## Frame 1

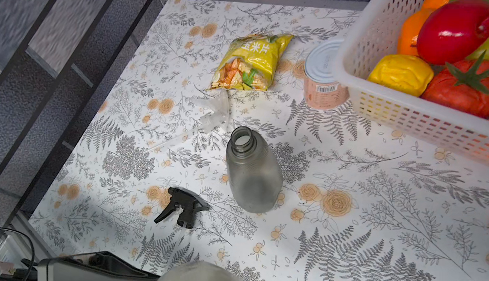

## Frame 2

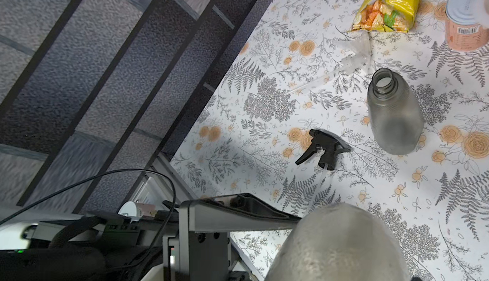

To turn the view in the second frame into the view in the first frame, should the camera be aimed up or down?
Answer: up
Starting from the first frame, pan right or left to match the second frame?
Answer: left
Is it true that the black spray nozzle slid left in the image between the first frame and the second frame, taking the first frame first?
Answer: no
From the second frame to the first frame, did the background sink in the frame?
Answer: yes
